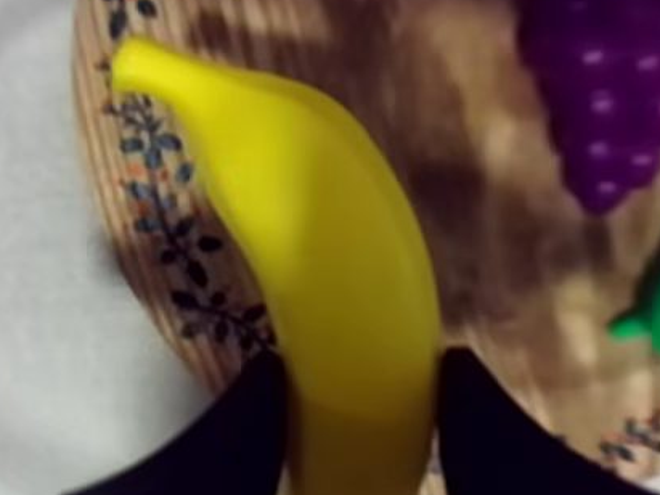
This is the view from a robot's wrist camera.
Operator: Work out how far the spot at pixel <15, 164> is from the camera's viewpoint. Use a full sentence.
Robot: Seen from the camera, the spot at pixel <15, 164> lies at a depth of 7.4 inches.
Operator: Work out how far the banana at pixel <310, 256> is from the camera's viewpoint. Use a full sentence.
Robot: Seen from the camera, the banana at pixel <310, 256> lies at a depth of 4.7 inches.
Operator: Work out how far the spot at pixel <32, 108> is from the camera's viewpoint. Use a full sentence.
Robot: Seen from the camera, the spot at pixel <32, 108> lies at a depth of 7.2 inches.
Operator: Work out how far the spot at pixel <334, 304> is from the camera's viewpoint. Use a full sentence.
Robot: Seen from the camera, the spot at pixel <334, 304> lies at a depth of 4.8 inches.
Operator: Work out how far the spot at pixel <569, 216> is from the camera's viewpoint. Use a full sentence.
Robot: Seen from the camera, the spot at pixel <569, 216> lies at a depth of 7.3 inches.
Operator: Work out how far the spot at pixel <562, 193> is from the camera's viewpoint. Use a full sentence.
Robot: Seen from the camera, the spot at pixel <562, 193> lies at a depth of 7.3 inches.
